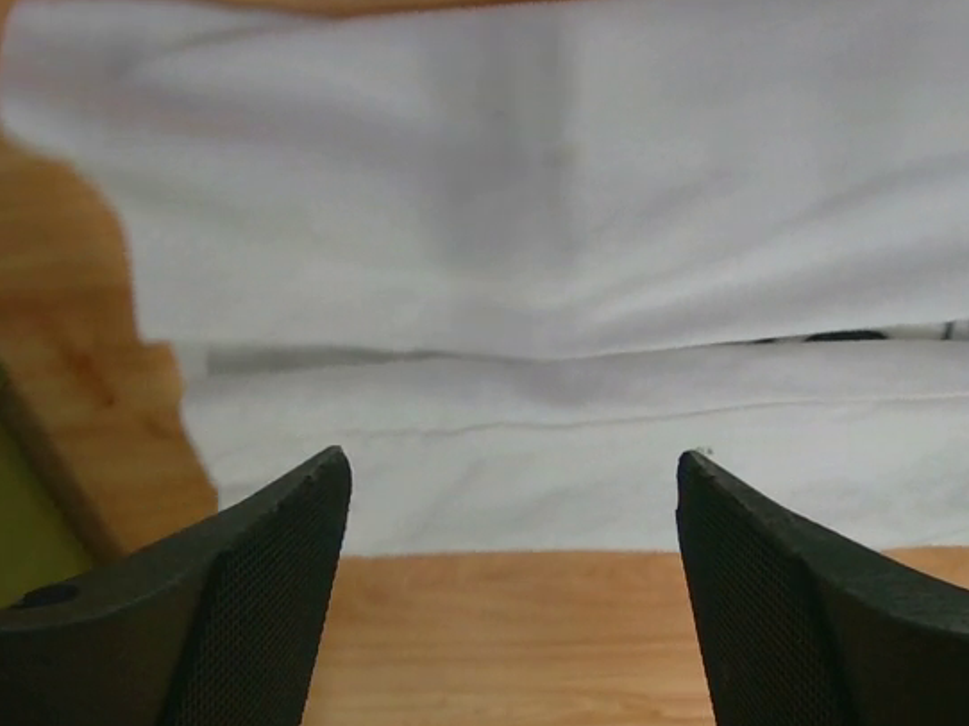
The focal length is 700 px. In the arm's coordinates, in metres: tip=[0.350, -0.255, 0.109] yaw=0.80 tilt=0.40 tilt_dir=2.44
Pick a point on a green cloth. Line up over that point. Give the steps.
Green cloth: pixel (6, 540)
Where the gripper would land: (522, 303)
Offset right in the image ~ -0.176 m
Offset up in the image ~ -0.074 m
Image right, in the arm's axes = (cos(yaw), sin(yaw)) = (cos(0.80), sin(0.80)) = (0.697, 0.717)
Image up, in the arm's axes = (-sin(yaw), cos(yaw)) = (-0.717, 0.697)
Move = offset right * image right + offset up * image up = -0.176 * (0.697, 0.717) + (-0.074) * (-0.717, 0.697) = (-0.070, -0.178) m
Goal = tip + move = (0.350, -0.255) + (-0.070, -0.178) = (0.280, -0.433) m
Distance to move = sqrt((-0.070)**2 + (-0.178)**2) = 0.191 m
Lined up before moving (within 0.02 m)? 0.191 >= 0.02, so no
